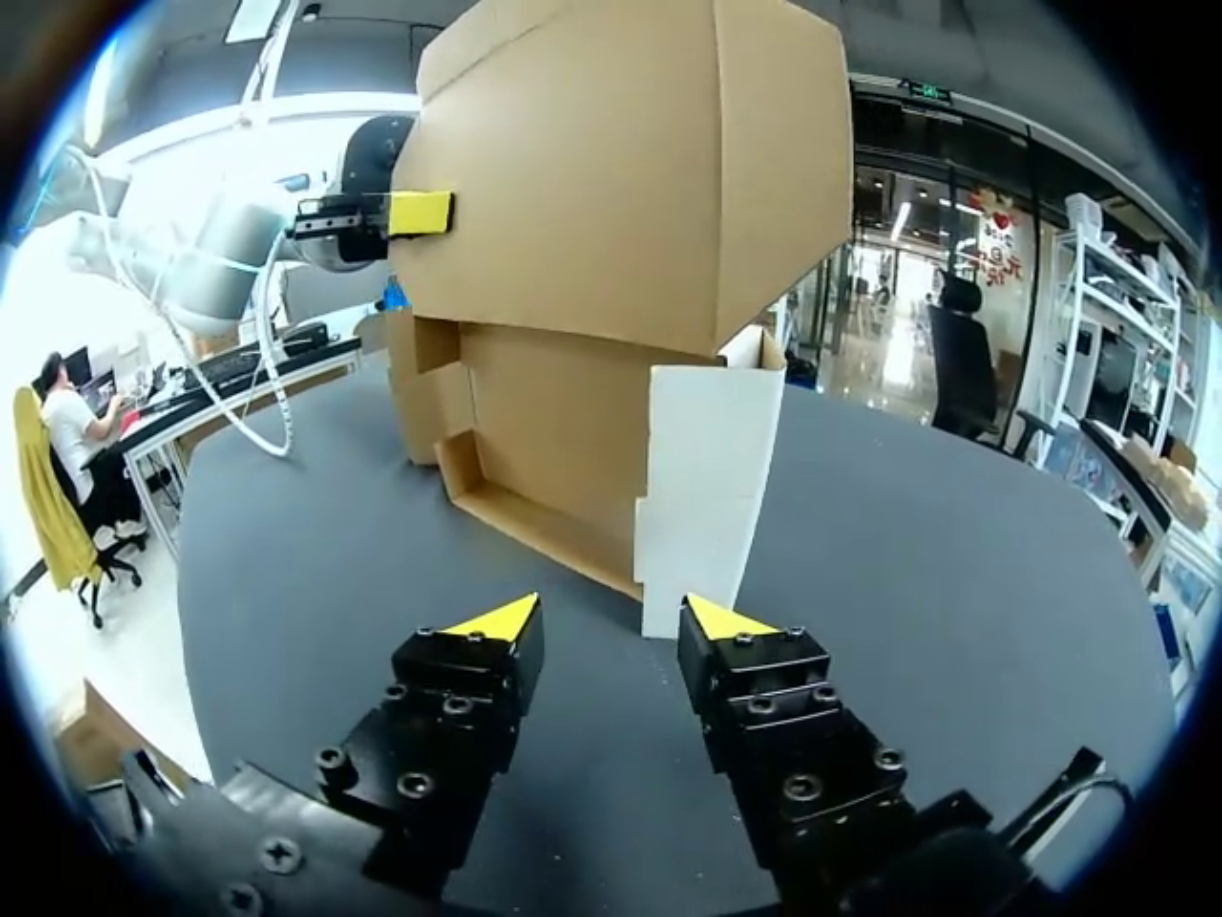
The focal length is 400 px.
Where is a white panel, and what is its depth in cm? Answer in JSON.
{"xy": [707, 478], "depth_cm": 13.0}
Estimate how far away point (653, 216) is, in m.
0.105
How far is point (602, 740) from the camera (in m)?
0.129
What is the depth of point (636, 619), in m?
0.187
